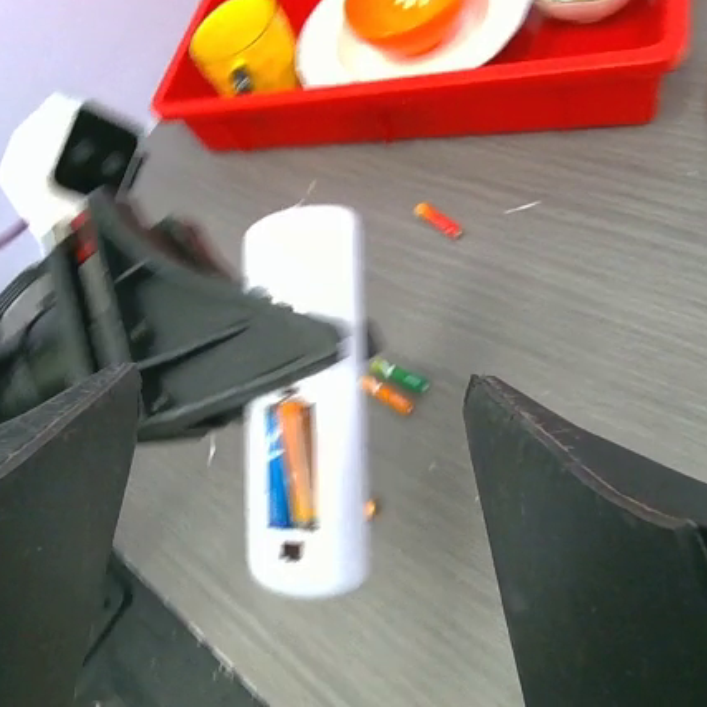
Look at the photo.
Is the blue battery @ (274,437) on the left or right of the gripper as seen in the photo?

I'm going with left.

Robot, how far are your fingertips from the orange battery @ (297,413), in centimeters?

About 8.0cm straight-line.

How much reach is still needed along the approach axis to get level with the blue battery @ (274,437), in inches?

That'd be 1.2in.

